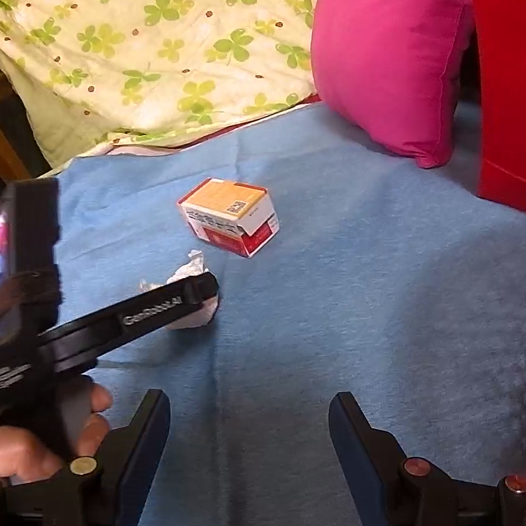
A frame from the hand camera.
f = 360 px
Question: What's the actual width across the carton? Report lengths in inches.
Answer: ~2.5 inches

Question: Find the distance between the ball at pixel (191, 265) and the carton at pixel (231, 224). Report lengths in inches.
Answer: ~2.0 inches

